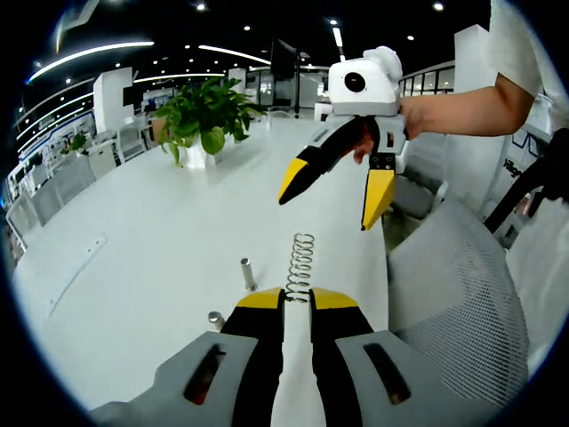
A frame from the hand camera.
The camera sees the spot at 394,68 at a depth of 13.9 centimeters.
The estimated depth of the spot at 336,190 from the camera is 49.8 centimeters.
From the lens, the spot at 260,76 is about 479.3 centimeters away.
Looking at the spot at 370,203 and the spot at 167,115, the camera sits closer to the spot at 370,203.
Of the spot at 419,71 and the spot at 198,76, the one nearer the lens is the spot at 419,71.
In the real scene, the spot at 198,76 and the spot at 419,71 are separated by 687.3 centimeters, point to point.
